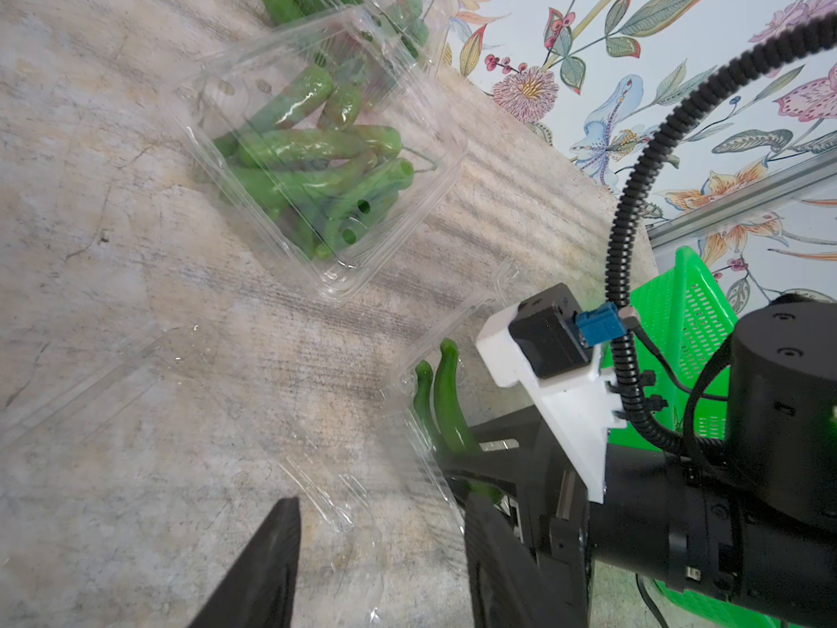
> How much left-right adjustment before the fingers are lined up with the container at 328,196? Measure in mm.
left by 35
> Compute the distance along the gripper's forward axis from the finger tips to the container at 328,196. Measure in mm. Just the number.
177
